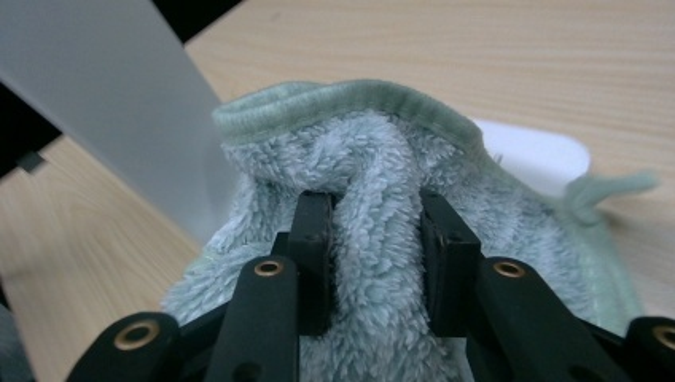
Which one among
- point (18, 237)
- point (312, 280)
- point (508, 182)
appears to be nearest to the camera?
point (312, 280)

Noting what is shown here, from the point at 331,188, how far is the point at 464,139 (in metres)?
0.053

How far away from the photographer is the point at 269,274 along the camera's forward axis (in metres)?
0.066

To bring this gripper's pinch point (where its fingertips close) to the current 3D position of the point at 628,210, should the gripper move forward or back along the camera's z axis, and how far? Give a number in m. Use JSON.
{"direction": "forward", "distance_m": 0.044}

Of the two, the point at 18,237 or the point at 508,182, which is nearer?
the point at 508,182

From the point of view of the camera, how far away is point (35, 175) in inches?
14.00

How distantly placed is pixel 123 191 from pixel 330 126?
0.869ft

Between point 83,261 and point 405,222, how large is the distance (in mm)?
260

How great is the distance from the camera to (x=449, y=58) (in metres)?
0.270

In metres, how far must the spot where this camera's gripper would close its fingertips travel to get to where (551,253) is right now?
0.069

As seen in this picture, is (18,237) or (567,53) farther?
(18,237)

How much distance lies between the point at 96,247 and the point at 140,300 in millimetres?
77

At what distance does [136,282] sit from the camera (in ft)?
0.718

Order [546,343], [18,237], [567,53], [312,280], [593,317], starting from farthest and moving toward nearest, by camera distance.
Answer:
[18,237], [567,53], [593,317], [312,280], [546,343]

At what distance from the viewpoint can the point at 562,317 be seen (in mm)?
55

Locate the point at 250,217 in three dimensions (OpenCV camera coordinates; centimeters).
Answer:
(-2.4, 0.7, 9.6)

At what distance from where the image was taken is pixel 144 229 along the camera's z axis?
249 mm

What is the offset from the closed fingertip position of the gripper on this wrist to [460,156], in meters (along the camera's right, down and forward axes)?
(0.034, -0.018, 0.007)

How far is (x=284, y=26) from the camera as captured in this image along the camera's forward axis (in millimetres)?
408

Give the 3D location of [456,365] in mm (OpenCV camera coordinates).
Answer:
(27, 40, 78)

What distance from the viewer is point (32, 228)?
0.966 feet

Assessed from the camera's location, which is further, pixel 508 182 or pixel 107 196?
pixel 107 196

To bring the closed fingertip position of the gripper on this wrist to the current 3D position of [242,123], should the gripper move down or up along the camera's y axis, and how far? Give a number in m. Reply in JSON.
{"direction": "up", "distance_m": 0.024}

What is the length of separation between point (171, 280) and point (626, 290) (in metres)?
0.225

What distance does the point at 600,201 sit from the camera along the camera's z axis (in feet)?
0.529

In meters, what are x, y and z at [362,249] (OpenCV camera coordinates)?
(0.006, 0.013, 0.080)

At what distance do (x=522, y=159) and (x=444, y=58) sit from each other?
0.121 metres
